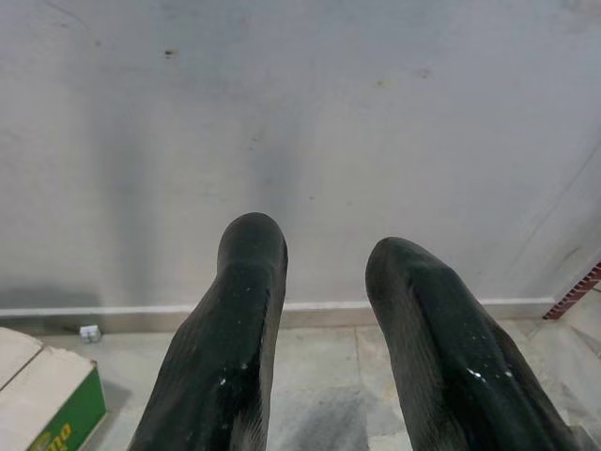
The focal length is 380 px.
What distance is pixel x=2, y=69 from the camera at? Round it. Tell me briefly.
Maybe 50cm.
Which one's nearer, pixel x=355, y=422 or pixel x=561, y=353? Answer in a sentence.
It looks like pixel x=355, y=422 is nearer.
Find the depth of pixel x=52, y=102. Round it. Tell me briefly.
54cm or so.
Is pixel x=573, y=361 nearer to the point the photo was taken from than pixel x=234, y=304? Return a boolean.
False
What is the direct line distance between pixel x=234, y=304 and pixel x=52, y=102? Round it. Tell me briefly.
About 62cm, straight-line.
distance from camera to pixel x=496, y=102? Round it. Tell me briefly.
68cm from the camera.
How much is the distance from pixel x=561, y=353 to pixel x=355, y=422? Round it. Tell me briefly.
approx 70cm
